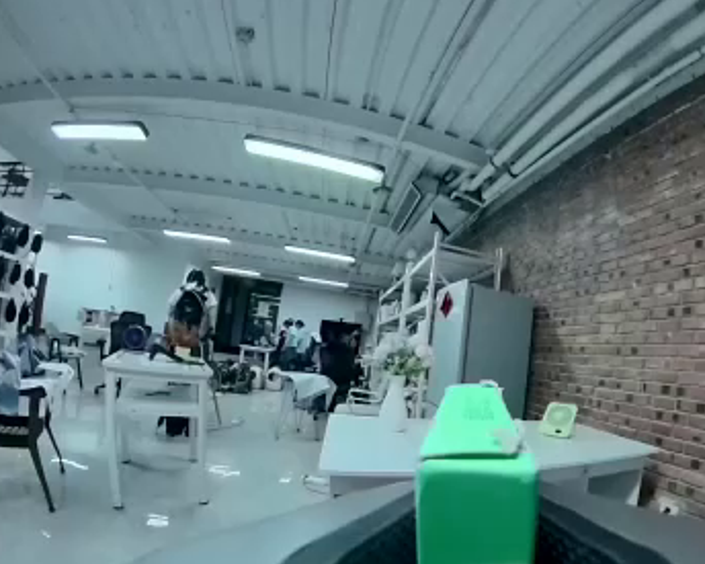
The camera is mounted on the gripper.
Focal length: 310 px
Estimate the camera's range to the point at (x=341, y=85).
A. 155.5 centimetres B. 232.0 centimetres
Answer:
B.
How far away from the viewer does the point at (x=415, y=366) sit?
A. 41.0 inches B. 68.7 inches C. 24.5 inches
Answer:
A.
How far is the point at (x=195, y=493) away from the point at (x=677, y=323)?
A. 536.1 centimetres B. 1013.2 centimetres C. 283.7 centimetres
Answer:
C.
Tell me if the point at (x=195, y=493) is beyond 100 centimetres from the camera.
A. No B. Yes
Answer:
B.
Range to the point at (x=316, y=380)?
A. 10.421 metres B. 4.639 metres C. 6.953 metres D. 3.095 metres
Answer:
D.
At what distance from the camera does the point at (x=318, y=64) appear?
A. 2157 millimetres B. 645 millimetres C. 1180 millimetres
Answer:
A.
